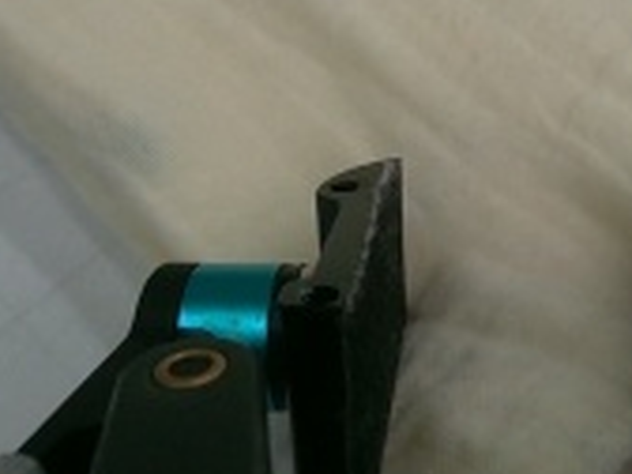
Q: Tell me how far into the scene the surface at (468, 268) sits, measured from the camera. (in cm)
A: 10.0 centimetres
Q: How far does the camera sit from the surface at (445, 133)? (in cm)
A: 11.1 centimetres
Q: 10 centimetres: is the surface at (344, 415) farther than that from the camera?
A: no
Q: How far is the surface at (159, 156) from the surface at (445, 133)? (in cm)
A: 3.8 centimetres
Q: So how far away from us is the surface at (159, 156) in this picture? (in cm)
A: 11.1 centimetres
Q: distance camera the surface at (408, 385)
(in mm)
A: 94 millimetres
